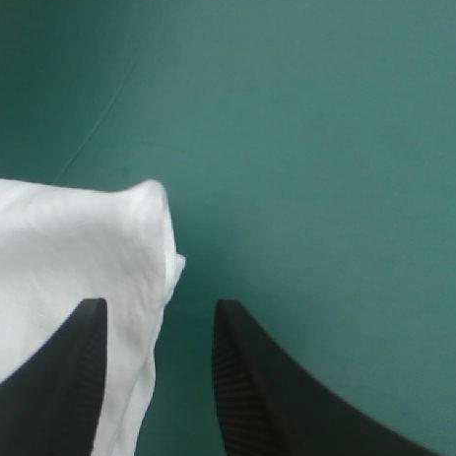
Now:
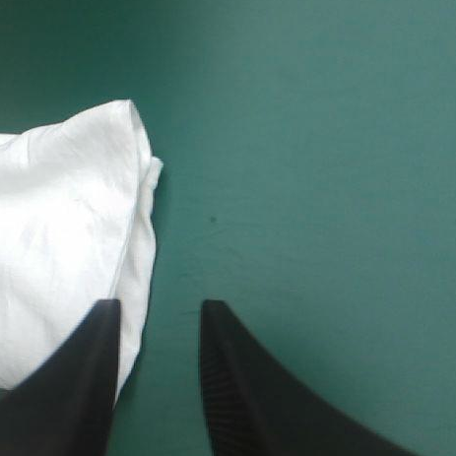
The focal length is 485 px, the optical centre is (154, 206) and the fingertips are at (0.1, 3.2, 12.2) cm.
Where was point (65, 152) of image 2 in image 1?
[31, 252]
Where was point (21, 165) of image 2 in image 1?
out of view
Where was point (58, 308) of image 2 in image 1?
out of view
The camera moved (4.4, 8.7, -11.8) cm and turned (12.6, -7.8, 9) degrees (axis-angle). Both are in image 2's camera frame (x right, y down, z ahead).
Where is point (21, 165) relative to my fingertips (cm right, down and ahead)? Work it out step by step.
Match in image 1: out of view, so can't triangulate
Depth by eye ≈ 31.6 cm
Right of the camera = (x - centre x) · depth / focal length = (21 - 154) · 31.6 / 485 = -8.7 cm
Down from the camera = (y - centre y) · depth / focal length = (165 - 206) · 31.6 / 485 = -2.7 cm
Offset = (right, down, depth) - fingertips = (-8.7, -2.7, 31.6) - (0.1, 3.2, 12.2) = (-8.8, -5.9, 19.4) cm
Would closing now pinch that exact spot? no
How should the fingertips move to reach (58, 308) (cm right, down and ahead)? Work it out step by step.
Match in image 1: out of view, so can't triangulate
Depth by eye ≈ 27.7 cm
Right of the camera = (x - centre x) · depth / focal length = (58 - 154) · 27.7 / 485 = -5.5 cm
Down from the camera = (y - centre y) · depth / focal length = (308 - 206) · 27.7 / 485 = 5.8 cm
Offset = (right, down, depth) - fingertips = (-5.5, 5.8, 27.7) - (0.1, 3.2, 12.2) = (-5.6, 2.6, 15.5) cm
Would closing now pinch that exact spot? no
